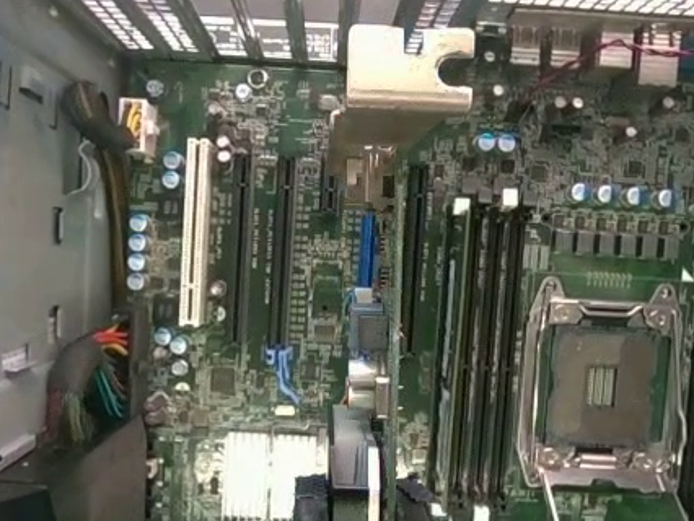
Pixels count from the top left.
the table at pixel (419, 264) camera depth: Not in the image
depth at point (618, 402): 30.8 cm
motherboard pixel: (298, 388)
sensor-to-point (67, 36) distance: 24.4 cm
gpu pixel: (370, 500)
